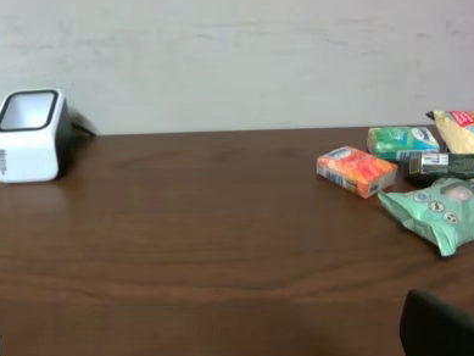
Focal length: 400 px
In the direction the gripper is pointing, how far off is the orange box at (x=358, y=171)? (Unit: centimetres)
approximately 32.7 centimetres
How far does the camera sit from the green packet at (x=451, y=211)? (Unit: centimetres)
approximately 35.3 centimetres
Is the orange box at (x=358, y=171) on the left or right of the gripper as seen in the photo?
right
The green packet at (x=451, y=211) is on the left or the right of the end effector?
right
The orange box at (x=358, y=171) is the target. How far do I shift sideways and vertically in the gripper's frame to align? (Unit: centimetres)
right: 18.1 centimetres, then down: 8.5 centimetres
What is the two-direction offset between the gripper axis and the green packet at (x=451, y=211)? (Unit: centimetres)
right: 23.4 centimetres, then down: 9.1 centimetres
